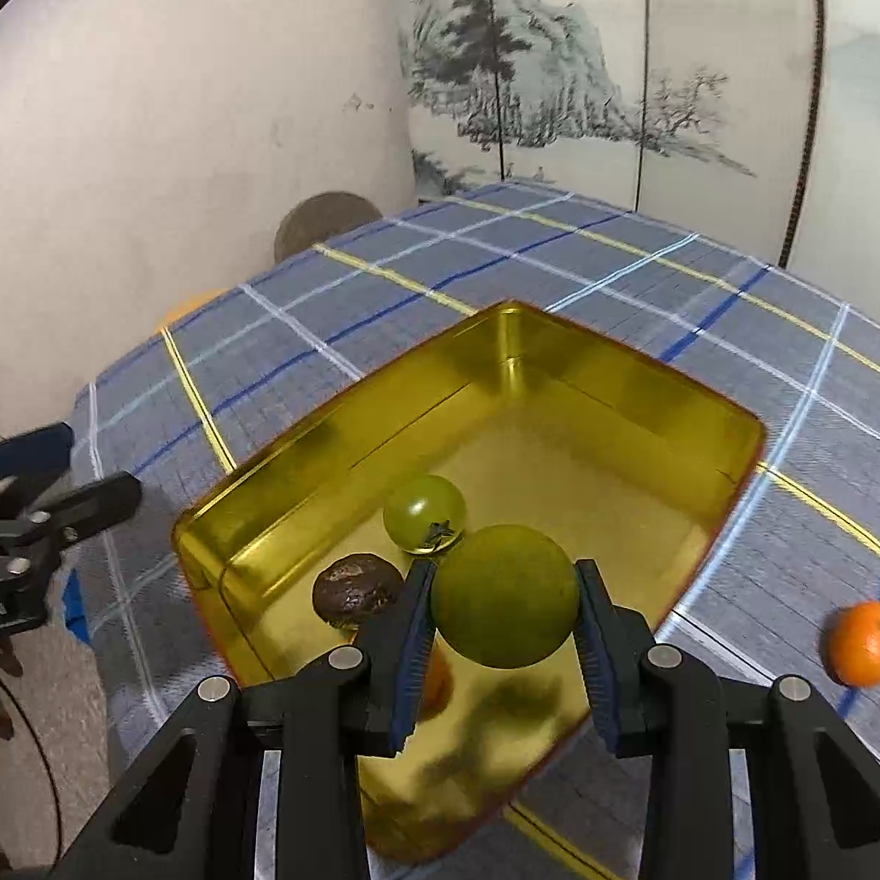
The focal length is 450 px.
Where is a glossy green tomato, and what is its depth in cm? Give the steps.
Position in the image: (424, 512)
Edge pixels: (388, 537), (464, 499)
Size in the image = sqrt((464 - 388)^2 + (537 - 499)^2) = 85 px
True size ≈ 3.8 cm
Depth = focal length * true size / size in the image = 450 * 3.8 / 85 = 20.1 cm
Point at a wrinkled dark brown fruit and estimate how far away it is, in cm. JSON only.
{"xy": [354, 591], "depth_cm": 16.4}
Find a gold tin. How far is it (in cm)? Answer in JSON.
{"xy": [359, 436], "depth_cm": 23.7}
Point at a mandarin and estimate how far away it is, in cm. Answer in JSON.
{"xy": [865, 644], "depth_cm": 13.2}
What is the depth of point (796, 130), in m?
0.493
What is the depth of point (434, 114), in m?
1.255
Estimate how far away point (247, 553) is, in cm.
20.6
